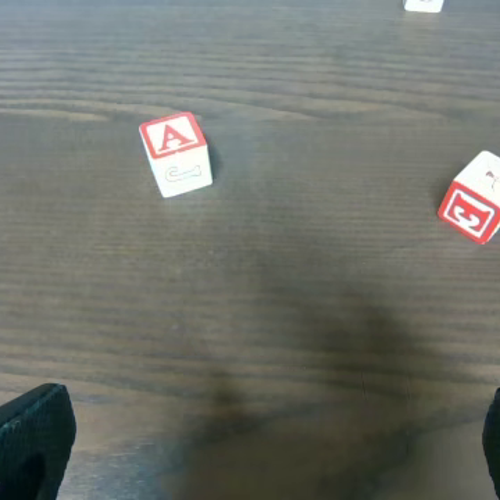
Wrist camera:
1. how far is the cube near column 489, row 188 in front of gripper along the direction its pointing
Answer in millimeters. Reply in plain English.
The cube near column 489, row 188 lies ahead of the gripper tips, along the gripper axis, by 141 millimeters.
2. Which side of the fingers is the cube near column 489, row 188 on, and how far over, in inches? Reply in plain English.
To be in line with the cube near column 489, row 188, the fingertips should slide 4.2 inches right.
